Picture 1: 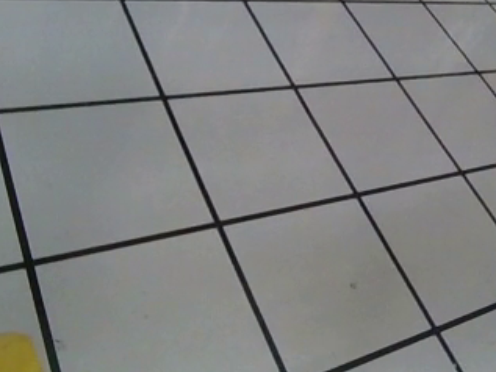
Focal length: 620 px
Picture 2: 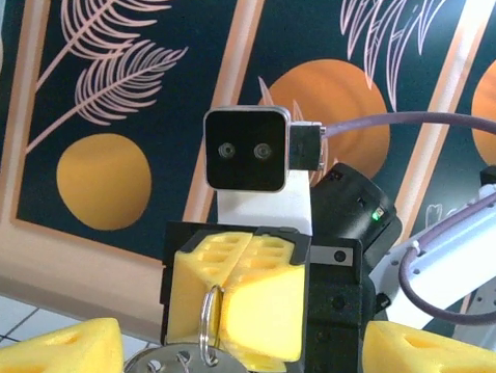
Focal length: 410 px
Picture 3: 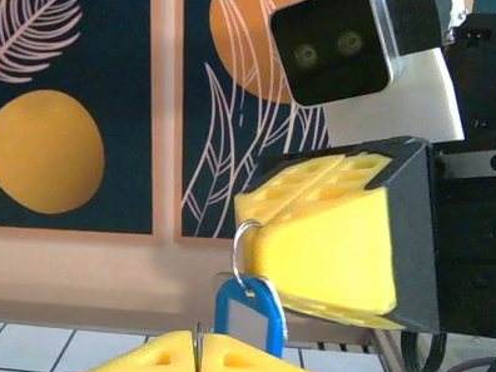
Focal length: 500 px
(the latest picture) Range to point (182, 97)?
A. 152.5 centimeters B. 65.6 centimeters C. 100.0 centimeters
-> B
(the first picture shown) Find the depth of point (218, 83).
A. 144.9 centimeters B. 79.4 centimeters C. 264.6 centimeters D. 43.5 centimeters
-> D
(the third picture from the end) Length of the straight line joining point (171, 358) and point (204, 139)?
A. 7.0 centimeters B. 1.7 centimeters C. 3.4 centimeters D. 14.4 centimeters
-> D
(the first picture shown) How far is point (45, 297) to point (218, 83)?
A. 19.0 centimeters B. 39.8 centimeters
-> A
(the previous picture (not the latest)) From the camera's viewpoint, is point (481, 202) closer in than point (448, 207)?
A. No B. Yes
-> B
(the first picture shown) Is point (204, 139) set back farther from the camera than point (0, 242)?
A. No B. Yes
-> B
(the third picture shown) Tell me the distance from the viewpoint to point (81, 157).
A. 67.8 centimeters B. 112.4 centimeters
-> A
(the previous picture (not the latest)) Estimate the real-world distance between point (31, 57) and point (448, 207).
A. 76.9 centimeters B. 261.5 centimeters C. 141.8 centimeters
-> A
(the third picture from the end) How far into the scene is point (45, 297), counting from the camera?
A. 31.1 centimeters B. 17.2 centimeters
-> A
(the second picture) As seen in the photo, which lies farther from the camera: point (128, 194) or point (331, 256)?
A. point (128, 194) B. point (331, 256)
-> A
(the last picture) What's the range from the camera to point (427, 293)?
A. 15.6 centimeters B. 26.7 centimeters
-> A
